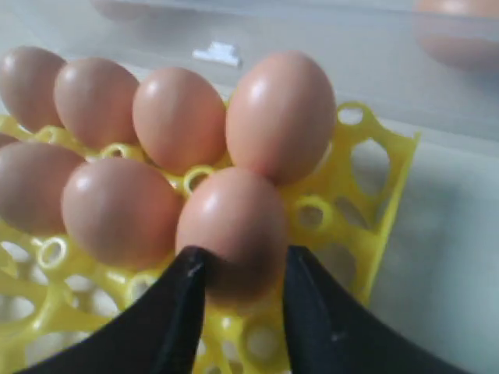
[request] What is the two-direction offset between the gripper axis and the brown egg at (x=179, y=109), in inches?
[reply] 1.1 inches to the left; 1.6 inches up
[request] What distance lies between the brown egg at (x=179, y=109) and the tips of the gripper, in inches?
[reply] 2.9 inches
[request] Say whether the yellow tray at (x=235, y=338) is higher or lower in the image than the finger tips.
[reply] lower
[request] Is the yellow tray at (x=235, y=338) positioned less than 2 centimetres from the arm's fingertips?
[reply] nope
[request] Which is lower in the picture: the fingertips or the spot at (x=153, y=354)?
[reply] the spot at (x=153, y=354)
